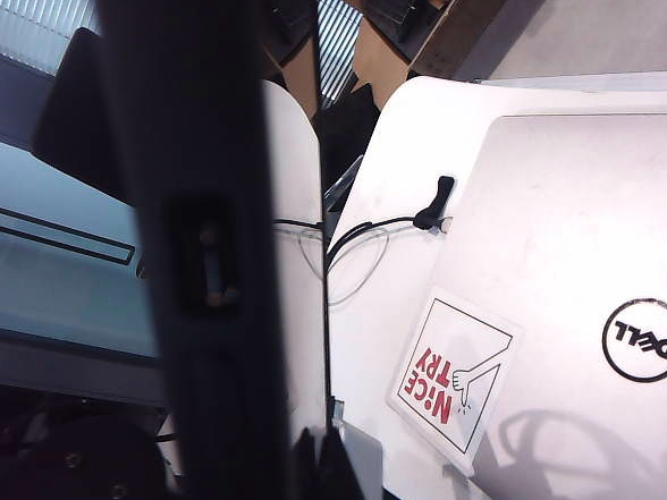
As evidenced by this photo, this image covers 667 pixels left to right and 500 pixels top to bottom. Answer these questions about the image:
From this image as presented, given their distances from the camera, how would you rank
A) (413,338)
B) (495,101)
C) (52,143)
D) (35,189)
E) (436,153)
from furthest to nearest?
(35,189), (52,143), (436,153), (495,101), (413,338)

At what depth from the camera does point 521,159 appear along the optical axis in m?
0.338

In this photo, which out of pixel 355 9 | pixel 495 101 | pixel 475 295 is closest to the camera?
pixel 475 295

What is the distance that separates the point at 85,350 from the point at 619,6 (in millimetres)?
3027

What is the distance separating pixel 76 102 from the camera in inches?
49.55

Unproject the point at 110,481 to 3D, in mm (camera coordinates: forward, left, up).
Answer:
(219, 93, -97)

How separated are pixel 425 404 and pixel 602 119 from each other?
0.687 ft

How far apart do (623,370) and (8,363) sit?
338.7cm

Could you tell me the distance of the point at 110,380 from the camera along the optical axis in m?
3.077

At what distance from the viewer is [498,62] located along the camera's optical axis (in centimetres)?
147.3

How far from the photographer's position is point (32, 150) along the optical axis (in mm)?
1191

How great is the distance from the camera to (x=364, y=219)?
52.2 cm

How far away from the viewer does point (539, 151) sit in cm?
32.6

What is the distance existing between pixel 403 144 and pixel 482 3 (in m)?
1.226

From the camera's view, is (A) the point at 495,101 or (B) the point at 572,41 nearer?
(A) the point at 495,101

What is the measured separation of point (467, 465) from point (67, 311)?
3311 millimetres

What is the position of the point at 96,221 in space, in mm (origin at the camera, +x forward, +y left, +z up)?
(3177, 1425, 171)

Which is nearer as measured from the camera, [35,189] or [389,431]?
[389,431]

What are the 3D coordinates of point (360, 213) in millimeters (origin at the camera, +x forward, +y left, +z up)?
(534, -28, 38)

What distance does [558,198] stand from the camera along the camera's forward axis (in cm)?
30.3

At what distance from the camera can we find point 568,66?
4.089ft

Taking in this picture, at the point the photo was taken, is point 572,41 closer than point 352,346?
No
